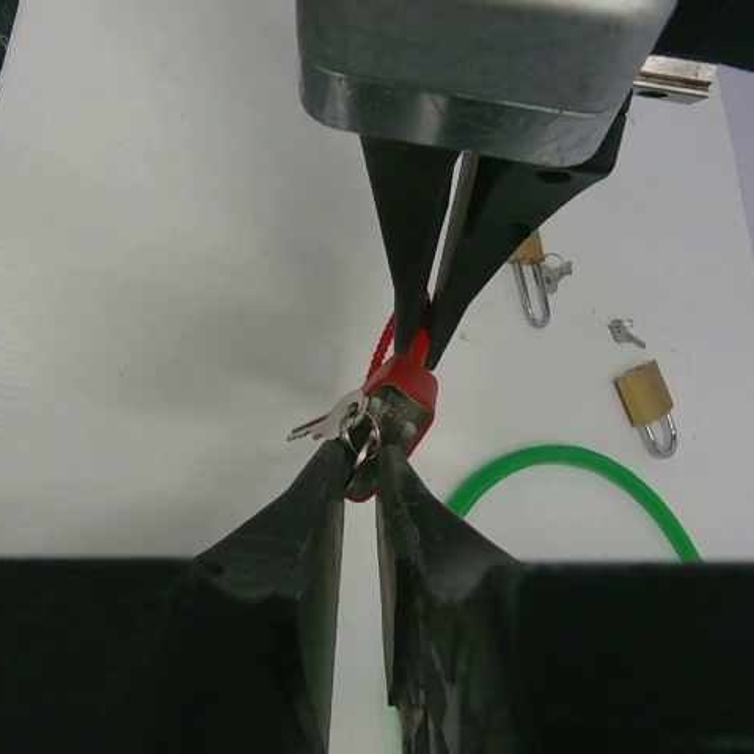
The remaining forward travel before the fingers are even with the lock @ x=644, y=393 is 21 cm.
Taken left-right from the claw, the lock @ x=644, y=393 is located 21 cm to the right.
